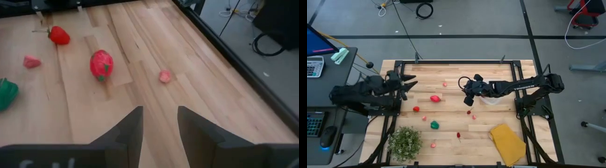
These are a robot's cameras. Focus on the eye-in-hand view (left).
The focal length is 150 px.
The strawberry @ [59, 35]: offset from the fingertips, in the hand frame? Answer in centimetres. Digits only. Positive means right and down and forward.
(-21.9, -4.0, 27.2)
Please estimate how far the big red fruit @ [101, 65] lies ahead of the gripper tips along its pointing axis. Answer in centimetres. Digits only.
19.0
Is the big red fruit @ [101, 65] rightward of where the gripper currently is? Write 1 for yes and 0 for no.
0
